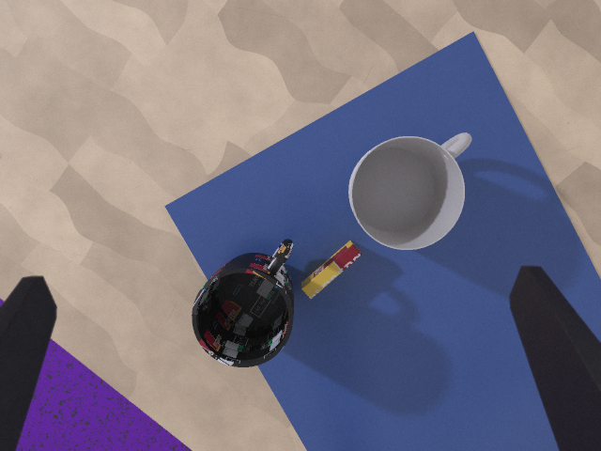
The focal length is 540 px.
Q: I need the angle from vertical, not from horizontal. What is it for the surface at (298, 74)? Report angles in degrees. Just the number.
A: 90
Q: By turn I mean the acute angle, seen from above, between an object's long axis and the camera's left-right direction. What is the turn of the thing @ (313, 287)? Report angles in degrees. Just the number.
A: 42
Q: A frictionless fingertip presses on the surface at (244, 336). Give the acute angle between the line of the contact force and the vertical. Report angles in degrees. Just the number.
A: 88
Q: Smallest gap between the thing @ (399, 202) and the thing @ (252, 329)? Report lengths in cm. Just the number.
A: 6
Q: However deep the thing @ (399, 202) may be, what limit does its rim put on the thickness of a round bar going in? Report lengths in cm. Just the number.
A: 9
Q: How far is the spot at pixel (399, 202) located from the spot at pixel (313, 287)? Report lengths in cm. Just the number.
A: 12
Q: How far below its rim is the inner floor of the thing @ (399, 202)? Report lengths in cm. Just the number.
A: 8
